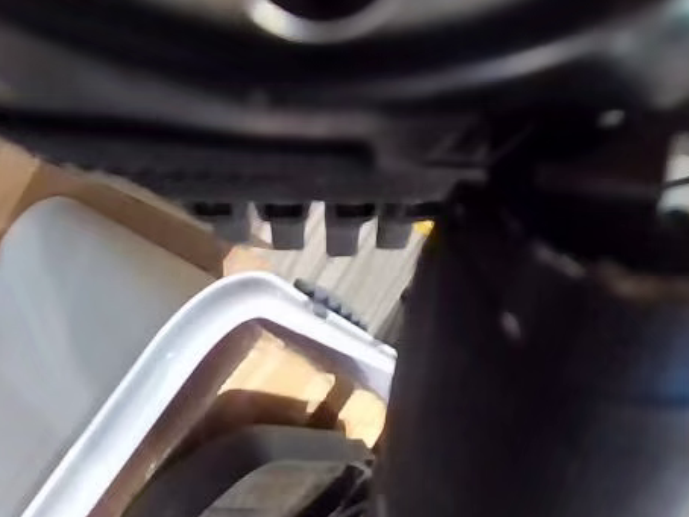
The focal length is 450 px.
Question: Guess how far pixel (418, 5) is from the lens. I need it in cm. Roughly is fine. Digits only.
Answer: 5

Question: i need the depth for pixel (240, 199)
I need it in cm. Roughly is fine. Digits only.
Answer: 7

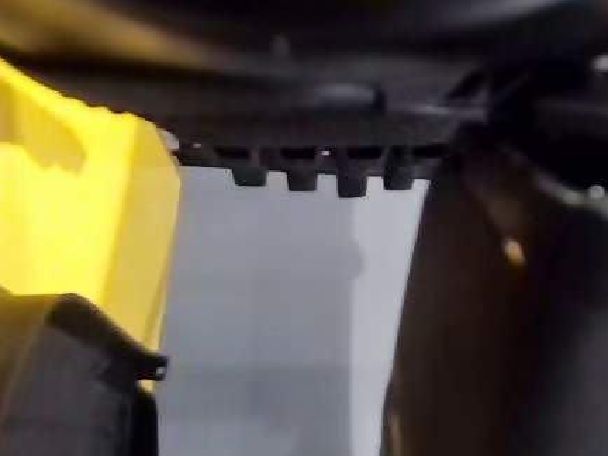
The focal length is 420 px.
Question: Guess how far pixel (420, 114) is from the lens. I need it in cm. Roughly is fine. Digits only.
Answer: 6

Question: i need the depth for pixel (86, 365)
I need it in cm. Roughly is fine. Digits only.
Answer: 20

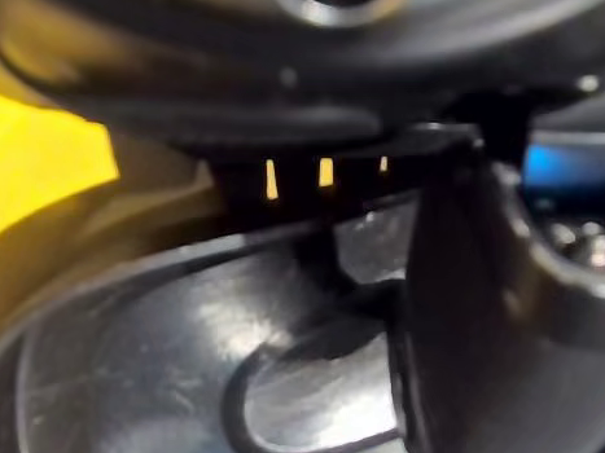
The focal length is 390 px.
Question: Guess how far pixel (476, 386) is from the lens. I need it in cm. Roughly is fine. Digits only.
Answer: 6

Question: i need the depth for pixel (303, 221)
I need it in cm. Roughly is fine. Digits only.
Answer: 9

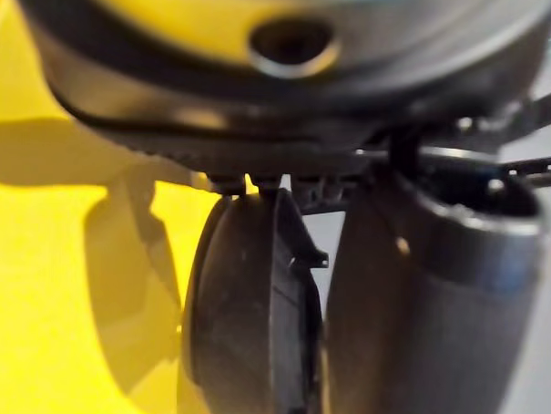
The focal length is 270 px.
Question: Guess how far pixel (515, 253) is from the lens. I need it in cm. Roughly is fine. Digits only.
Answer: 4

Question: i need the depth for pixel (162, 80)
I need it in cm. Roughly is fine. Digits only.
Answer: 5

